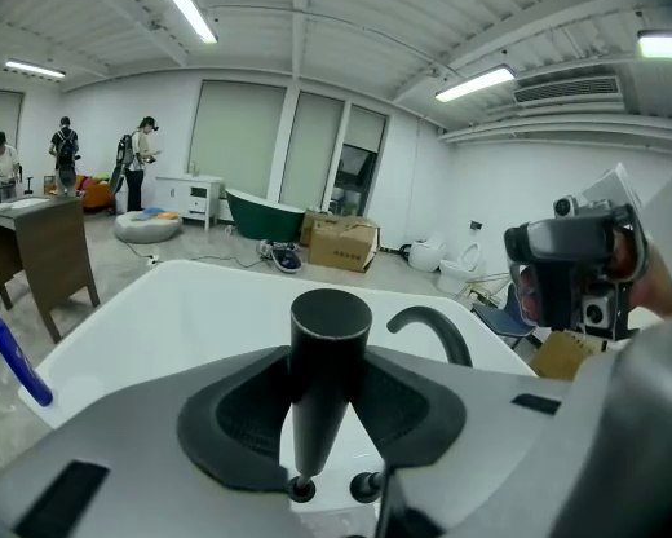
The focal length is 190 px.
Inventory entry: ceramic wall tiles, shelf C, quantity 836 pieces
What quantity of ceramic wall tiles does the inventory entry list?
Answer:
The entry lists 836 pieces of ceramic wall tiles.
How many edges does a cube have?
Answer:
A cube has twelve edges.
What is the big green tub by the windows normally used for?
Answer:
It is normally used for bathing.
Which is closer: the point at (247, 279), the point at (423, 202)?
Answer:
the point at (247, 279)
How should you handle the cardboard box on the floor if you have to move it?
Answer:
Support it from underneath with a firm but gentle grip, so the cardboard doesn't crush or tear.
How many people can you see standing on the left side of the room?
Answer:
There are three people standing on the left side of the room.
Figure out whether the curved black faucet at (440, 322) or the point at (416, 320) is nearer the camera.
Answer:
the curved black faucet at (440, 322)
